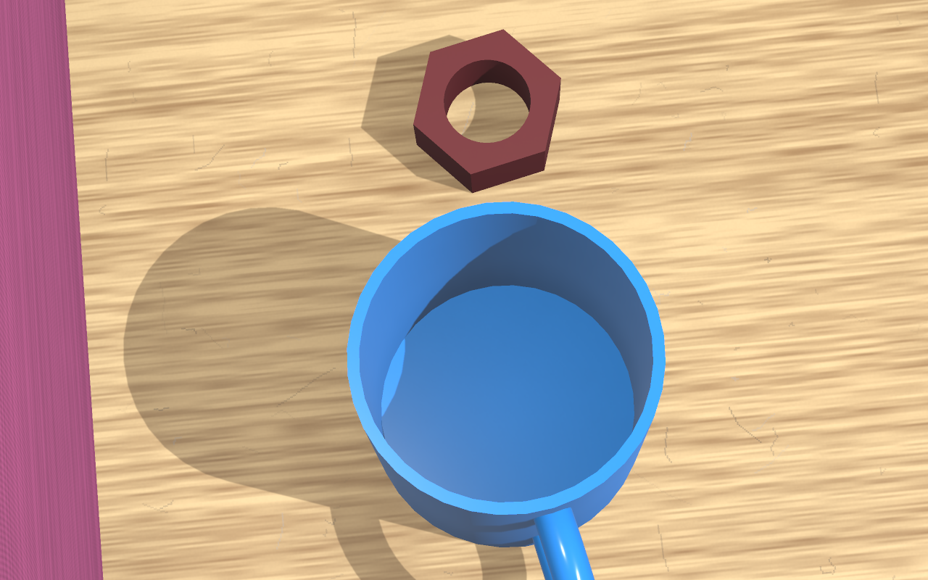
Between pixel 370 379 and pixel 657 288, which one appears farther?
pixel 657 288

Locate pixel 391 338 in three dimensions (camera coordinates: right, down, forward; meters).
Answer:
(-0.020, 0.014, 0.546)

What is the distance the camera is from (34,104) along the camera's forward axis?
53.7 centimetres

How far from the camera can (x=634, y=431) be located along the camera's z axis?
0.48m

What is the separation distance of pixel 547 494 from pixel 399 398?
0.164 ft

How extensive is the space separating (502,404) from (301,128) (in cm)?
10.2

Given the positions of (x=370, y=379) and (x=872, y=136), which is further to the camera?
(x=872, y=136)

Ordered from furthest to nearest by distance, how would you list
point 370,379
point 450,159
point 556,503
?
point 450,159, point 370,379, point 556,503

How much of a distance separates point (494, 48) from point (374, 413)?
11.7 cm

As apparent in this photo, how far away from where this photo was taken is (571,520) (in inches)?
19.15

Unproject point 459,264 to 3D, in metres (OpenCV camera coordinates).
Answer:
(-0.001, -0.007, 0.535)

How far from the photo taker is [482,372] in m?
0.56

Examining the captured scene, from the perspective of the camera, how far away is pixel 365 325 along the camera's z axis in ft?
1.61

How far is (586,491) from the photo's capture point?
0.48 m

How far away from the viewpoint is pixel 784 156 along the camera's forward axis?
581 millimetres

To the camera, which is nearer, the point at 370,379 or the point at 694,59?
the point at 370,379

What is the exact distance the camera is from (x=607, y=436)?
56.0 centimetres

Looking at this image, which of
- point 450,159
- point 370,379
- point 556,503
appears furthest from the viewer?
point 450,159

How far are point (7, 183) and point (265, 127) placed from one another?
110 mm

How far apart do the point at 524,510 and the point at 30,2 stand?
202 millimetres

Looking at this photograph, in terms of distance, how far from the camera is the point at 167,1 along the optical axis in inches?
23.48

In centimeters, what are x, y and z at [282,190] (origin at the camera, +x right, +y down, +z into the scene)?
(-5.3, -2.9, 58.2)

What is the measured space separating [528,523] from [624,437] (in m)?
0.07
